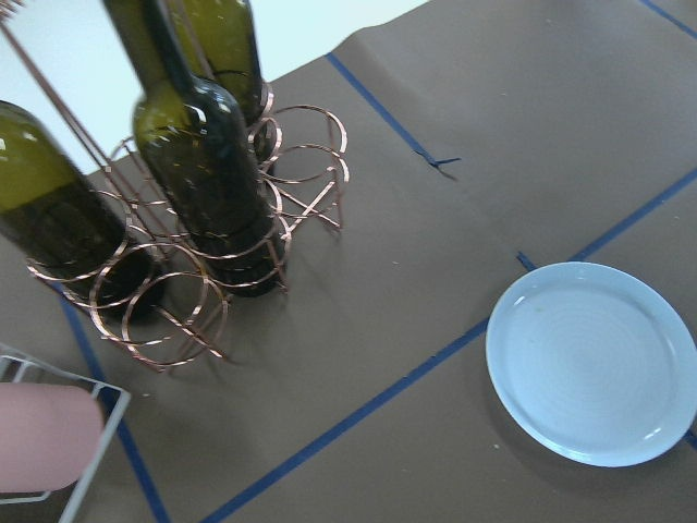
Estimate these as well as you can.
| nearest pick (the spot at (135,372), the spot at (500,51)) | the spot at (135,372) |
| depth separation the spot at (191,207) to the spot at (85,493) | 0.062 metres |
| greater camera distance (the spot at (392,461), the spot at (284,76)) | the spot at (284,76) |
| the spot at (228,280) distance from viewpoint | 0.454 metres |
